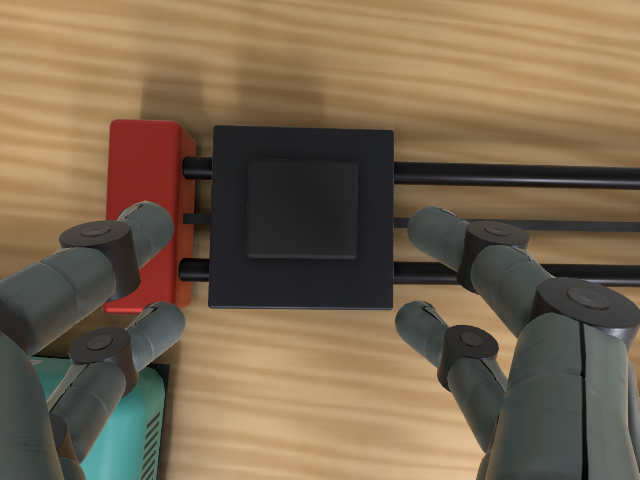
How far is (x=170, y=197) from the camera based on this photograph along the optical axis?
0.720 ft

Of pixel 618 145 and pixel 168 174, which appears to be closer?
pixel 168 174

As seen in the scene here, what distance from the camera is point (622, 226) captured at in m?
0.24

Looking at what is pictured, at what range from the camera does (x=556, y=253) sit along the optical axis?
26.7 centimetres

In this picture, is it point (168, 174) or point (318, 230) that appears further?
point (168, 174)

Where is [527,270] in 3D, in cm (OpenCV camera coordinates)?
(4.6, 0.7, 8.8)

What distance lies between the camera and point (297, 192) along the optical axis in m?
0.18

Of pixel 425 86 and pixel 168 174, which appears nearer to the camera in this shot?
pixel 168 174

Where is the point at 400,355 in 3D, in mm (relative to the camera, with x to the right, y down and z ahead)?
(53, 76, 259)

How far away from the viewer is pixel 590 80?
27.4 centimetres

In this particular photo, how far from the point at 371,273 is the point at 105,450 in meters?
0.16

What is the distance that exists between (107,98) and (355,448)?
0.28 meters

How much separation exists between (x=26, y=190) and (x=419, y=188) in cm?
25.6

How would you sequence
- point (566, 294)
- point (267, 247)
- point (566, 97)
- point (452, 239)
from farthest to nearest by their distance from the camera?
point (566, 97), point (267, 247), point (452, 239), point (566, 294)

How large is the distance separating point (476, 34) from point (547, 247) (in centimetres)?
15.4

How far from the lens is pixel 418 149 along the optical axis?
0.27m

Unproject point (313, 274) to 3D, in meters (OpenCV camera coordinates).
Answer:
(-0.004, 0.019, 0.213)

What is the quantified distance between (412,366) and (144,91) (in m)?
0.25

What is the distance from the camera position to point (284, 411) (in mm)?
254

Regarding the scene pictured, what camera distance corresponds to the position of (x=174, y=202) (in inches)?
8.68

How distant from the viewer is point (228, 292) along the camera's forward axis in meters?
0.21

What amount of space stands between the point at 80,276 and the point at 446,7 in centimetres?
28.7

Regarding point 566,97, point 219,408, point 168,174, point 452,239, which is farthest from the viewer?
point 566,97
